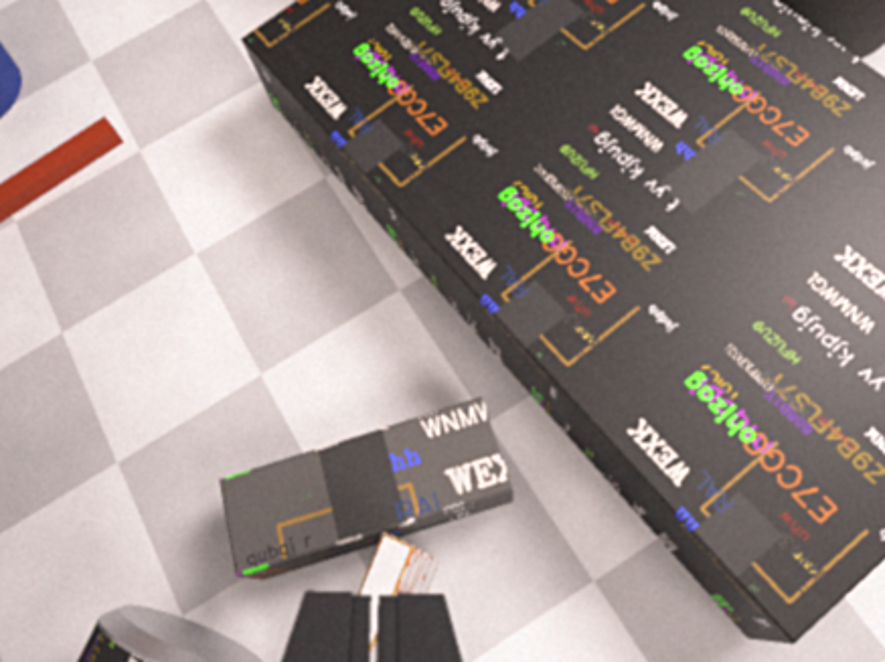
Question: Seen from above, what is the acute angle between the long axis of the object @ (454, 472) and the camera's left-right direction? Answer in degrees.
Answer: 17

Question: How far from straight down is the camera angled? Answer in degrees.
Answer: 21

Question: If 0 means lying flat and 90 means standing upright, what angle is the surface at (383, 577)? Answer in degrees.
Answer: 1

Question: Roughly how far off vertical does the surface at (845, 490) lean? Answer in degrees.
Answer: 90

